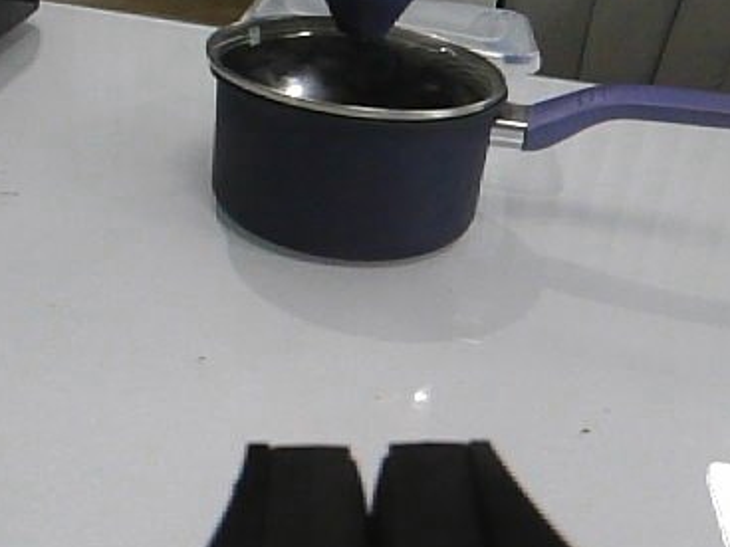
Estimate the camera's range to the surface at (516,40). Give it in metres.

The surface at (516,40) is at a depth of 0.710 metres.

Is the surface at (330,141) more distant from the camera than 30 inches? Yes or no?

no

